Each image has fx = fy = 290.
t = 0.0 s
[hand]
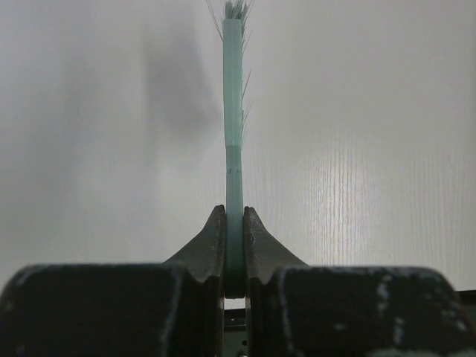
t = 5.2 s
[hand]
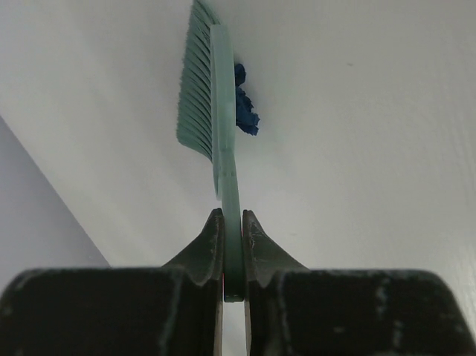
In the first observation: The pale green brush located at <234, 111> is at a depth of 16 cm.
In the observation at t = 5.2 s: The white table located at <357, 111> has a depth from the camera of 19 cm.
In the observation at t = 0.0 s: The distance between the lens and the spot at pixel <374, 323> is 3 cm.
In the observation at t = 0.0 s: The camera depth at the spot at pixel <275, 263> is 9 cm.
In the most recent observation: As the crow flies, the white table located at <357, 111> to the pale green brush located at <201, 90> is 12 cm.
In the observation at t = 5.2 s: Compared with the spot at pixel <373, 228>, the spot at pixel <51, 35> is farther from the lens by 6 cm.
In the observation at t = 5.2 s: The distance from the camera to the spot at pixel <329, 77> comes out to 19 cm.
